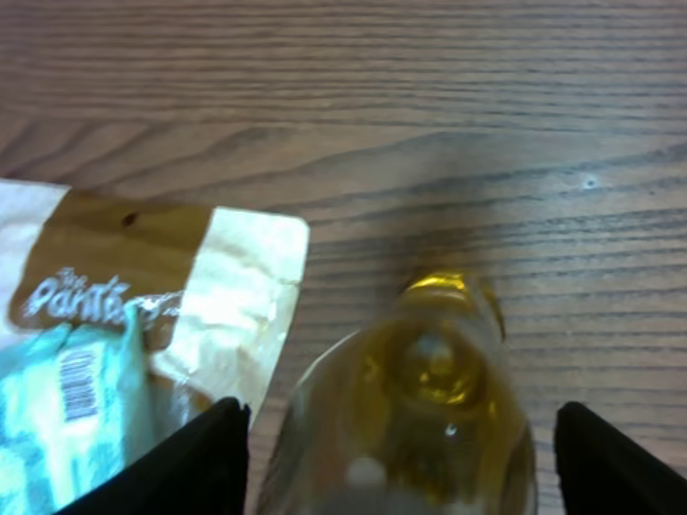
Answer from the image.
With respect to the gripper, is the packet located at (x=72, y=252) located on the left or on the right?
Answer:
Left.
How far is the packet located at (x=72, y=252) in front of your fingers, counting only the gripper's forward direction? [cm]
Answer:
10.3 cm.
